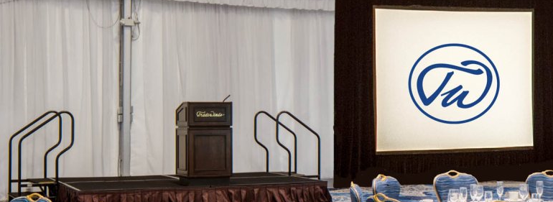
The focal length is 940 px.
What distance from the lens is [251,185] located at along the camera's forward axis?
12.0 m

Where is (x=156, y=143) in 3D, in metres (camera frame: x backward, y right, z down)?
(-14.34, -1.80, 0.64)

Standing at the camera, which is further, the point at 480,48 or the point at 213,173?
the point at 480,48

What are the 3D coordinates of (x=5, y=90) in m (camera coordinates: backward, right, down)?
(-13.67, -3.84, -0.14)

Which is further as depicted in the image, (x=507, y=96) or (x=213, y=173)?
(x=507, y=96)

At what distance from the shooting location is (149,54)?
14264 millimetres

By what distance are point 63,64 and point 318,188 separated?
431cm

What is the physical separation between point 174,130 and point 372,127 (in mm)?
3038

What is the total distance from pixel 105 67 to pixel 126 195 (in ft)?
10.9

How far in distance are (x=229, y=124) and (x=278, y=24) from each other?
3.60 meters

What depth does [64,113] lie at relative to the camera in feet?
45.7

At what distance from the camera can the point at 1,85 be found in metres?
13.6

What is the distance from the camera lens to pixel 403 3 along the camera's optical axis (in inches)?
564

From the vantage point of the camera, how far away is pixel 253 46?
50.0 ft

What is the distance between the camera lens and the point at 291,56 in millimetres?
15571

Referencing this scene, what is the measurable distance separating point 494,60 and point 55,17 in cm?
678

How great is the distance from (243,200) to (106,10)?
13.1 ft

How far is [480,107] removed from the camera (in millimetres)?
14930

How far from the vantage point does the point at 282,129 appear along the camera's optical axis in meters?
15.5

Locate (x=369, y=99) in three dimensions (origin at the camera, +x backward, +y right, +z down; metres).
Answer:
(-14.22, 1.41, -0.02)
